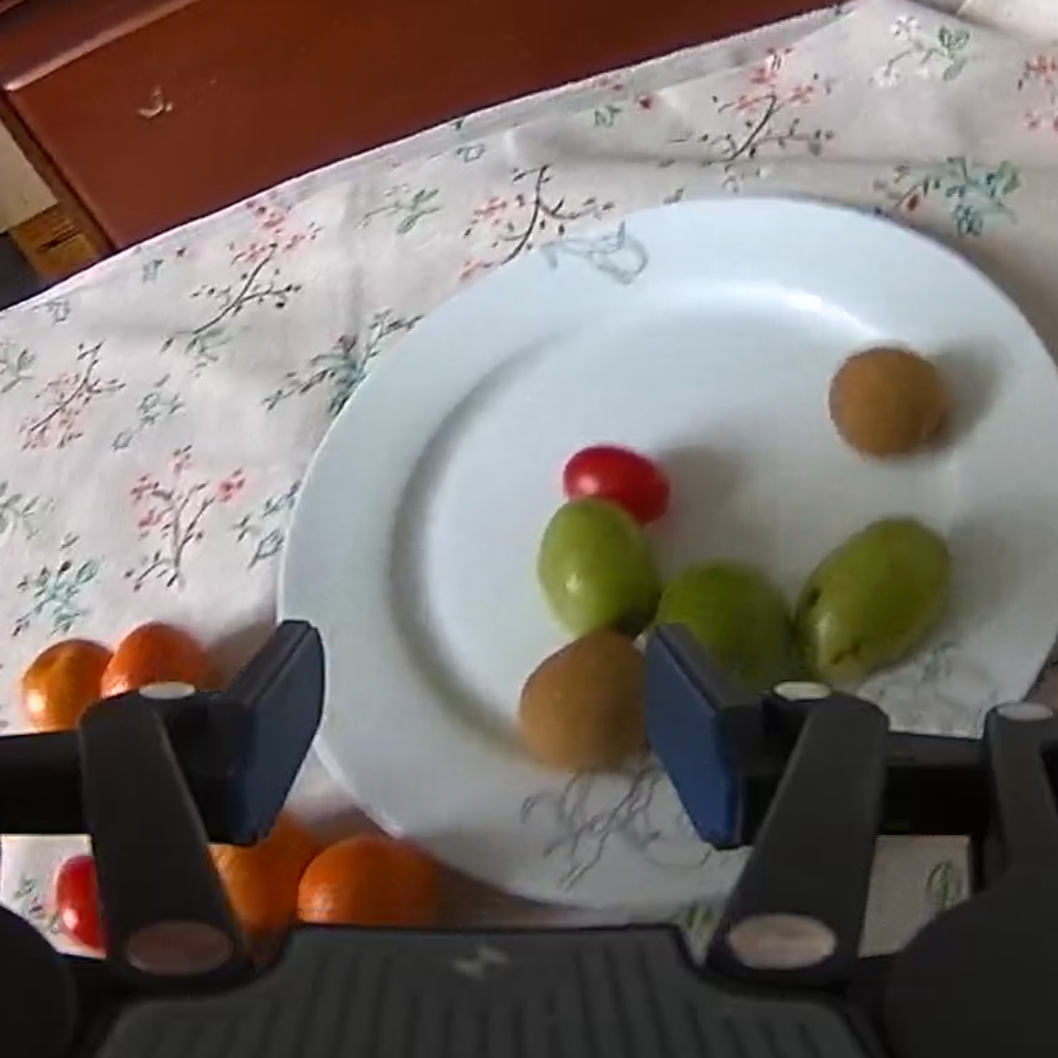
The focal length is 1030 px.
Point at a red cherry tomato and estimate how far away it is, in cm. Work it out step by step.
Position in the image: (617, 479)
Endpoints: (567, 462), (669, 498)
Apparent span = sqrt((669 - 567)**2 + (498 - 462)**2) = 108 px
Physical span ~ 2.6 cm
Depth = focal length * physical span / apparent span = 1030 * 2.6 / 108 = 24.8 cm
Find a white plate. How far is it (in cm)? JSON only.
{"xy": [1016, 362], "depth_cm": 22.5}
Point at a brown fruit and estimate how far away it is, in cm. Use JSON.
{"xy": [582, 700], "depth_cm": 20.1}
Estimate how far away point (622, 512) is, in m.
0.230
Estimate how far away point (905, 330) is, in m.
0.251
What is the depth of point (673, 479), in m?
0.257
